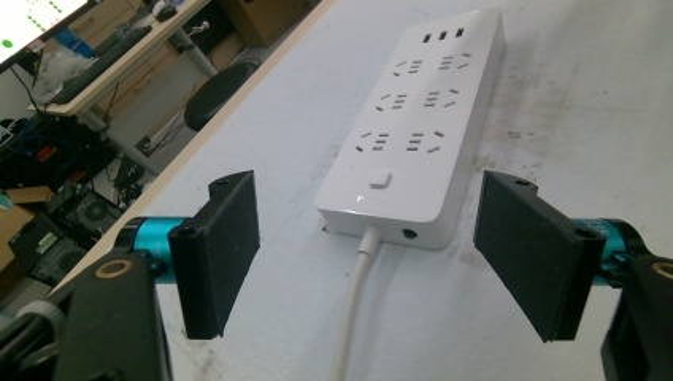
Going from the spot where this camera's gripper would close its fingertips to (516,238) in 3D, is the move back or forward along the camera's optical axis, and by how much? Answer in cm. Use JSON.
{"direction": "back", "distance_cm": 2.3}

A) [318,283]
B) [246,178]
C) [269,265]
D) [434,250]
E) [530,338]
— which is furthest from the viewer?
[269,265]

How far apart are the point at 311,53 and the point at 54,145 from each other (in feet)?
7.692

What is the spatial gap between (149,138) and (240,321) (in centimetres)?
239.9

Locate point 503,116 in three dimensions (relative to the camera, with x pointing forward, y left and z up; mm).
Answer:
(246, -120, 53)

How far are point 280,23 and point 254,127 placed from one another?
7.687 ft

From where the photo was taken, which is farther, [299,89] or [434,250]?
[299,89]

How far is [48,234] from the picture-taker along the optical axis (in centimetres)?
122.8

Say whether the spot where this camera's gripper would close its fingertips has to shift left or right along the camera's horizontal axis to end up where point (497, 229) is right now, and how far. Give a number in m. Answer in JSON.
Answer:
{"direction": "right", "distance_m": 0.039}

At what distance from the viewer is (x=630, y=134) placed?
0.198 metres

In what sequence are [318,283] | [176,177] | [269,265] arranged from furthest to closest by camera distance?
[176,177], [269,265], [318,283]

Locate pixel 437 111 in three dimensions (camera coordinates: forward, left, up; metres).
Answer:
(0.235, -0.069, 0.054)

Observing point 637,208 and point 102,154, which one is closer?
point 637,208

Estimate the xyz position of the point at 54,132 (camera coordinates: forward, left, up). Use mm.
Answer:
(2074, 1712, 353)

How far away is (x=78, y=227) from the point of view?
4.472 ft

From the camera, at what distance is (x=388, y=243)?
0.727ft

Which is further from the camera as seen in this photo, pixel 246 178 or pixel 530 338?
pixel 530 338

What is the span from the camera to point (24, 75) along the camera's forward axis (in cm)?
124.4

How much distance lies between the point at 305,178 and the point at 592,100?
21.4 centimetres

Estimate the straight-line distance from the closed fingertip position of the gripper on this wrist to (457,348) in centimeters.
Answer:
10.1

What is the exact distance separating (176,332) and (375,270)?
0.156 meters

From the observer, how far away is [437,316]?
0.181m

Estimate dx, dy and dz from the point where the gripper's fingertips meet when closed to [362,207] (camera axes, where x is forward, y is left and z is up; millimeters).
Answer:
(96, -6, -3)

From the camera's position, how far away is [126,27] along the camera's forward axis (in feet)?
4.631

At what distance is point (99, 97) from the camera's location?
112.6cm

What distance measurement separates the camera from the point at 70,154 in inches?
84.53

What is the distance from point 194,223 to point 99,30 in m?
2.414
